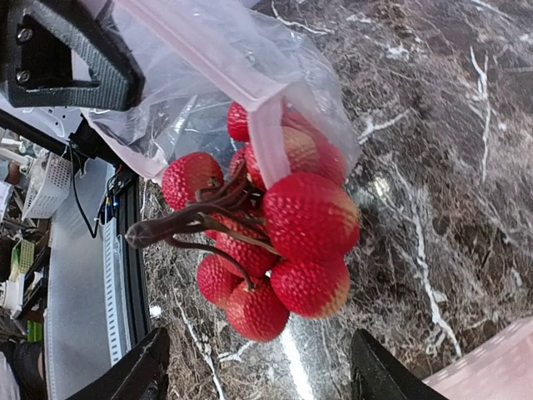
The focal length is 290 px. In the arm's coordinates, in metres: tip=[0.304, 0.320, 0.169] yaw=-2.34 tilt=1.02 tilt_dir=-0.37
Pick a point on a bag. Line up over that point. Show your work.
Bag: pixel (206, 54)
Where the gripper would land: (360, 331)
Offset right in the image ~ 0.012 m (as if seen from straight overhead; perspective puts the point's pixel left of the landing spot)
Offset up in the image ~ 0.088 m
Image right, in the arm's axes = (cos(yaw), sin(yaw)) = (cos(-2.34), sin(-2.34)) = (-0.696, -0.718)
Image up, in the arm's axes = (-sin(yaw), cos(yaw)) = (0.718, -0.696)
Move = offset right * image right + offset up * image up = 0.012 * (-0.696, -0.718) + 0.088 * (0.718, -0.696) = (0.055, -0.070) m
New position = tip + move = (0.304, 0.320) + (0.055, -0.070) = (0.359, 0.250) m
Distance to move = sqrt(0.055**2 + (-0.070)**2) = 0.089 m
Lined up before the move (within 0.02 m)? 0.089 >= 0.02, so no
